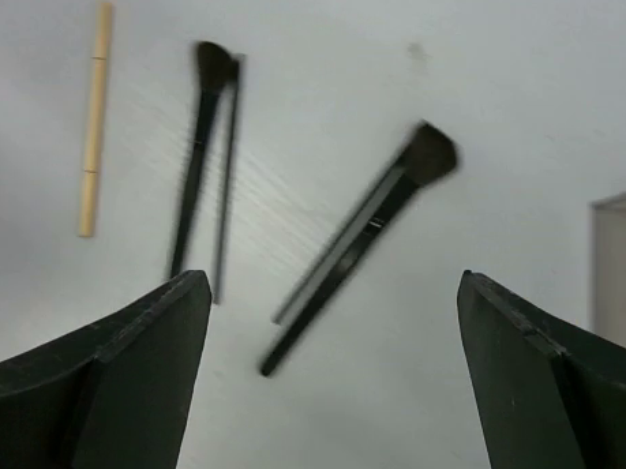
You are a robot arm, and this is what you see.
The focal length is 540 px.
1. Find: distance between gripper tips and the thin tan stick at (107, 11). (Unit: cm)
Approx. 28.6 cm.
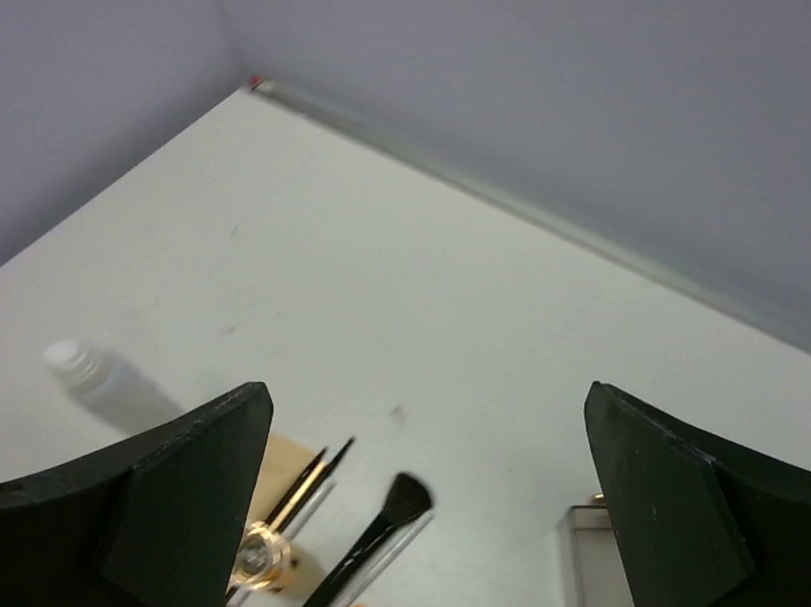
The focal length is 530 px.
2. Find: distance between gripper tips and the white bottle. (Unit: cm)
Approx. 31.9 cm.
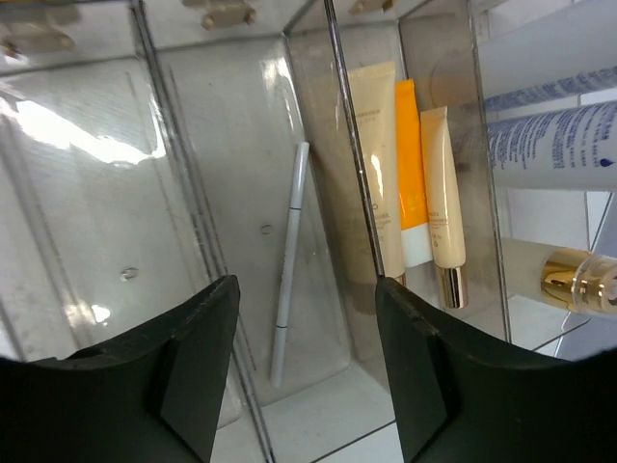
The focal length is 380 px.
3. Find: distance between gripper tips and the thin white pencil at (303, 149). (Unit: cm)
Approx. 10.3 cm.
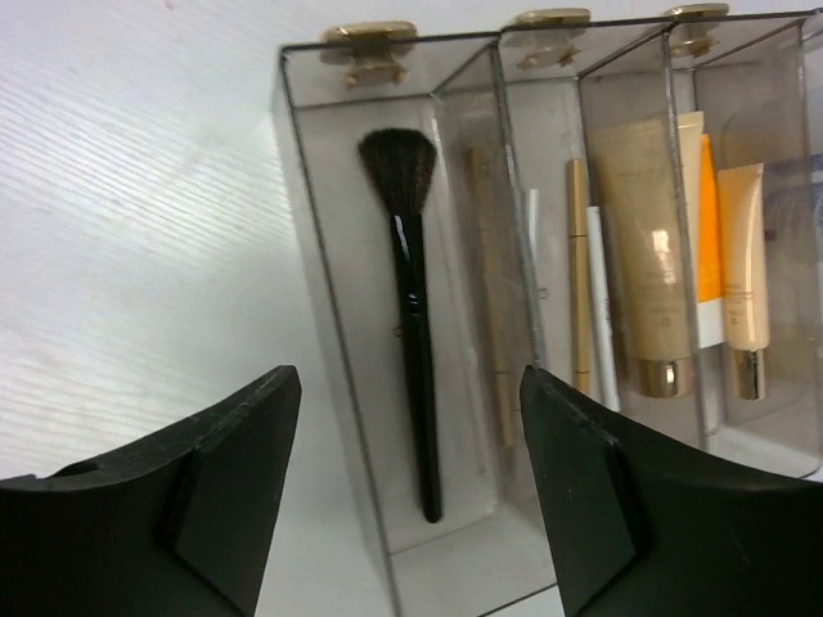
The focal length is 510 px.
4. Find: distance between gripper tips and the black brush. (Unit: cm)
Approx. 11.8 cm.
